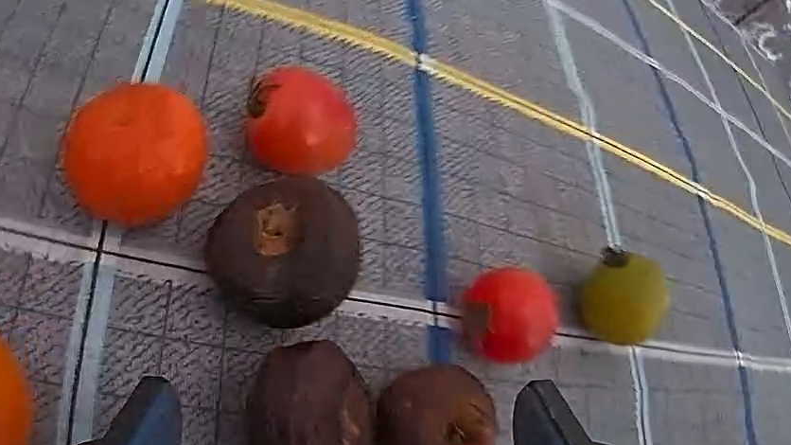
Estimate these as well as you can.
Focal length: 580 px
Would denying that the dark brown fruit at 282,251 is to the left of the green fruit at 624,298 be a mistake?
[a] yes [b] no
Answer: [a] yes
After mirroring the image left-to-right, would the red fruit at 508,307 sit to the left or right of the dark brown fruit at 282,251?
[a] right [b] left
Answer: [b] left
